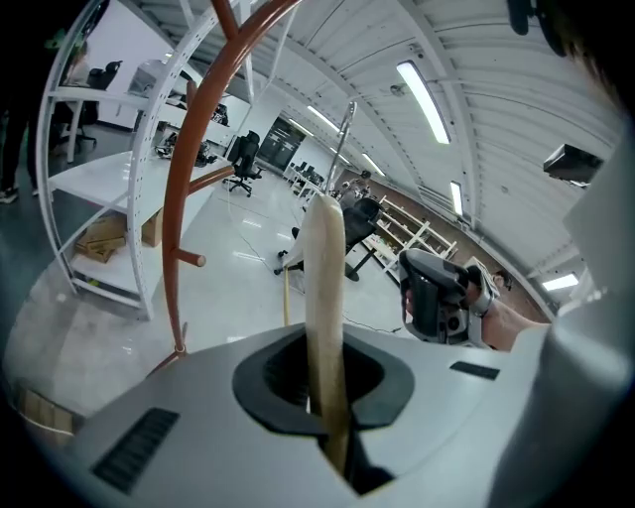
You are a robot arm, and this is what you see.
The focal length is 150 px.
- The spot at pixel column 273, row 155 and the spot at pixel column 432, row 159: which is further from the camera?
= spot at pixel column 273, row 155
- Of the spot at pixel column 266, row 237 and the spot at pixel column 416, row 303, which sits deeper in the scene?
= spot at pixel column 266, row 237
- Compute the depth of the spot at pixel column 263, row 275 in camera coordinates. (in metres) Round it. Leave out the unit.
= 1.3
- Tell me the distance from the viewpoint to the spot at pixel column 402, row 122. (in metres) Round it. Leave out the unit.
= 1.9
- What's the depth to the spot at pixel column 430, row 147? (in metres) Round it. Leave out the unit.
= 1.9
